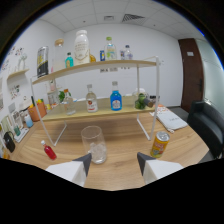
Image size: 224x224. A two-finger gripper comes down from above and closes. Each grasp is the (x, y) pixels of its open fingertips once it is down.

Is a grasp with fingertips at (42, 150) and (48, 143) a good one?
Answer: Yes

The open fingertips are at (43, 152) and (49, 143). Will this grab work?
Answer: Yes

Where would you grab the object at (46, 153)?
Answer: [[43, 150], [50, 145]]

